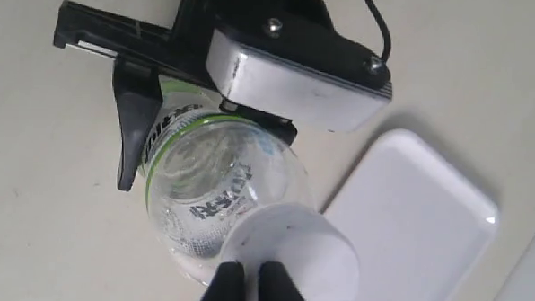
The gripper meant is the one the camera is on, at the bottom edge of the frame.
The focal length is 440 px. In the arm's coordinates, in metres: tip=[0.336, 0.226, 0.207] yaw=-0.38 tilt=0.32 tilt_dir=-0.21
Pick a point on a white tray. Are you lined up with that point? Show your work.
White tray: pixel (419, 225)
Spot straight below the gripper: (218, 239)
Offset right in the image ≈ 0.237 m
Offset up in the image ≈ -0.098 m (as if seen from straight overhead; perspective puts the point's pixel above the landing spot)
Image right, in the arm's axes = (cos(yaw), sin(yaw)) = (cos(-0.38), sin(-0.38)) = (0.929, -0.371)
Image up, in the arm's axes = (-sin(yaw), cos(yaw)) = (0.371, 0.929)
Move = offset right * image right + offset up * image up = 0.237 * (0.929, -0.371) + (-0.098) * (0.371, 0.929) = (0.184, -0.179) m
New position = tip + move = (0.336, 0.226) + (0.184, -0.179) = (0.520, 0.047) m
Length of the move = sqrt(0.184^2 + (-0.179)^2) = 0.257 m
Lined up (within 0.02 m)? 0.257 >= 0.02, so no
